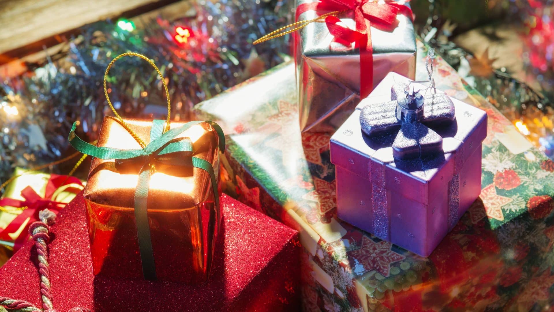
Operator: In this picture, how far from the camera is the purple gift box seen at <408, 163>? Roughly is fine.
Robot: Roughly 350 millimeters.
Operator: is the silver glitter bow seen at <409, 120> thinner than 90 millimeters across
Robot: Yes.
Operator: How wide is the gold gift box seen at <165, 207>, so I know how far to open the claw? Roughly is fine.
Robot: Roughly 53 millimeters.
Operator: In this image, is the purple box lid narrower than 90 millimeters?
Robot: Yes.
